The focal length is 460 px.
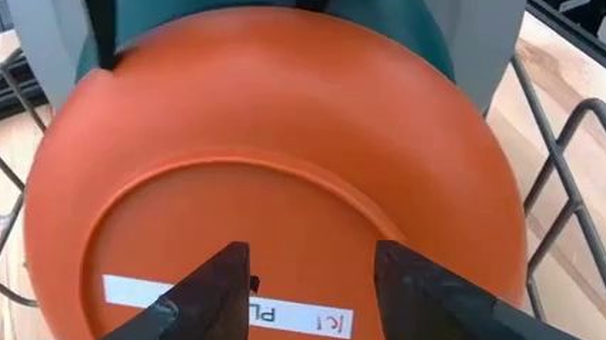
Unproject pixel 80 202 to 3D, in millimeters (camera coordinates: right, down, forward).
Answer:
(-75, 11, 152)

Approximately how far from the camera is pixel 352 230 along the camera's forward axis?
141 mm

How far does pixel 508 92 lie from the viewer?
380 millimetres

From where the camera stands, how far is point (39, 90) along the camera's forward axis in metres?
0.45

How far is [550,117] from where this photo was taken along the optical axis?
0.36 metres

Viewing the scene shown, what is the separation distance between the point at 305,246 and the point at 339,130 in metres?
0.04

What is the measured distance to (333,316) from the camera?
153mm

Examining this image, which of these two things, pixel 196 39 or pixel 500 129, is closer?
pixel 196 39

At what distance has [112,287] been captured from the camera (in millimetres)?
161

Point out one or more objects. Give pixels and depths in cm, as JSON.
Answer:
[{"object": "white label", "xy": [302, 317], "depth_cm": 15.4}, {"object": "orange plate", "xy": [273, 192], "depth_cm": 13.8}]

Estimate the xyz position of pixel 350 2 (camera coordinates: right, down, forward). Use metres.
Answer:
(0.016, -0.058, 0.163)

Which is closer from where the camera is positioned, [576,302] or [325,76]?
[325,76]

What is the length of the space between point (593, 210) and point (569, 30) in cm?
19.3

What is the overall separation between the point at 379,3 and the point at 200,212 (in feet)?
0.32

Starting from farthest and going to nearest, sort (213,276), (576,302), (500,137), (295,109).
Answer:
(500,137), (576,302), (295,109), (213,276)

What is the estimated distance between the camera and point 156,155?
140 mm

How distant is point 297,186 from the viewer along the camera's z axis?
137mm

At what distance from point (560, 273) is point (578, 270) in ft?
0.03
